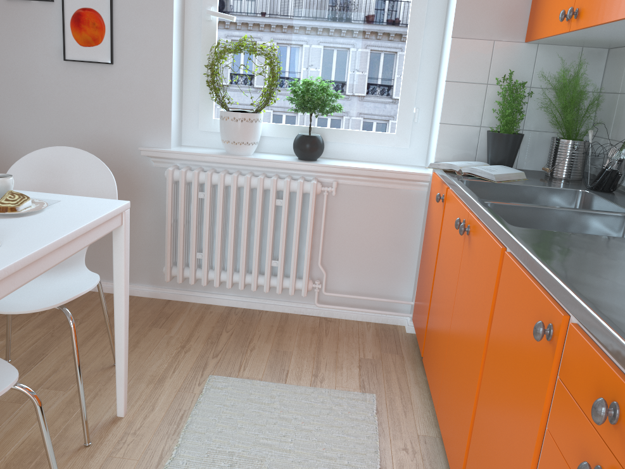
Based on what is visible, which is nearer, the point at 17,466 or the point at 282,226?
the point at 17,466

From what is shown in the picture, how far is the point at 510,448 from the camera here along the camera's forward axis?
4.01ft

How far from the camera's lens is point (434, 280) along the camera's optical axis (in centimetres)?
231

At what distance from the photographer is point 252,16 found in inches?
108

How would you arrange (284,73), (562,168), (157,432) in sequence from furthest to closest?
(284,73) → (562,168) → (157,432)

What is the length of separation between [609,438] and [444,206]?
4.96 ft

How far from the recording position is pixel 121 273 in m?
1.80

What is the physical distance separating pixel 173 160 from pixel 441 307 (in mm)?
1492

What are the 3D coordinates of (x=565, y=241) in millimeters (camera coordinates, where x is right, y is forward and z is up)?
(593, 1343, -16)

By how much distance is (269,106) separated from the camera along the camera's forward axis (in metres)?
2.86

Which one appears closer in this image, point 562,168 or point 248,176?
point 562,168

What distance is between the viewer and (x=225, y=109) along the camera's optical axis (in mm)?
2757

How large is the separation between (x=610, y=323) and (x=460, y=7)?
195 cm

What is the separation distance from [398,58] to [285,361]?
155cm

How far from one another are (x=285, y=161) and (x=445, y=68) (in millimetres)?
847

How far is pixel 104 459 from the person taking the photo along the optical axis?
1.73 m

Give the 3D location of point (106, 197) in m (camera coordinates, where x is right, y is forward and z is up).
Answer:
(-0.79, 2.12, 0.14)

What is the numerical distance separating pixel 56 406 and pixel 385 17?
87.3 inches

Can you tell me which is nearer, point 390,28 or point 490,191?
point 490,191

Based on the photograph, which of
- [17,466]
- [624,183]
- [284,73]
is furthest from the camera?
[284,73]

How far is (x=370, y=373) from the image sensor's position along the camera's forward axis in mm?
2410

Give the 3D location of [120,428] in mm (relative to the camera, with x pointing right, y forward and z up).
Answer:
(-651, 1887, -657)

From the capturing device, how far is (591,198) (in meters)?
2.10
